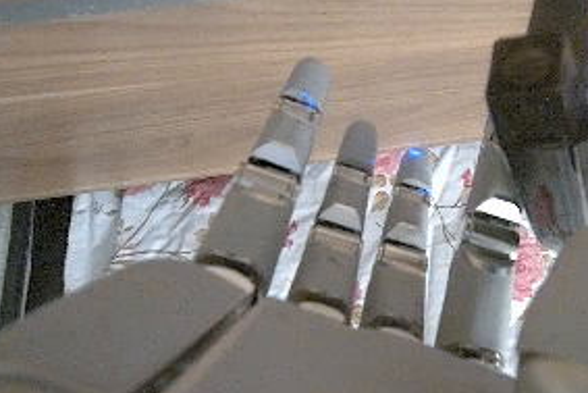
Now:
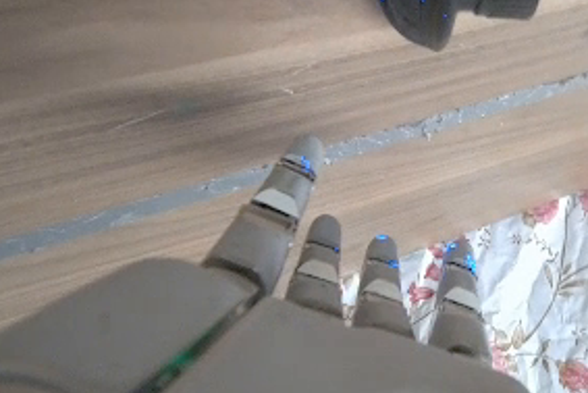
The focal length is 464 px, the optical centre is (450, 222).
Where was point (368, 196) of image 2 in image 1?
[418, 40]
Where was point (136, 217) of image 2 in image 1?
out of view
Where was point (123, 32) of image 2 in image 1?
out of view
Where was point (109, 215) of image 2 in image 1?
out of view
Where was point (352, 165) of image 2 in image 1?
out of view
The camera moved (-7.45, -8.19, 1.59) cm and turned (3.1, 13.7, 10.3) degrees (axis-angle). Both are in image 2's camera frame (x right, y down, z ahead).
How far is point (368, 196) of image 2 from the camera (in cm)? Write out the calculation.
Match in image 1: (418, 40)
Lens distortion: small, but non-square pixels can throw off triangulation
Depth by eye ≈ 34.2 cm
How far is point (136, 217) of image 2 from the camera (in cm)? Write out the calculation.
Match in image 1: out of view, so can't triangulate
Depth by eye ≈ 24.2 cm
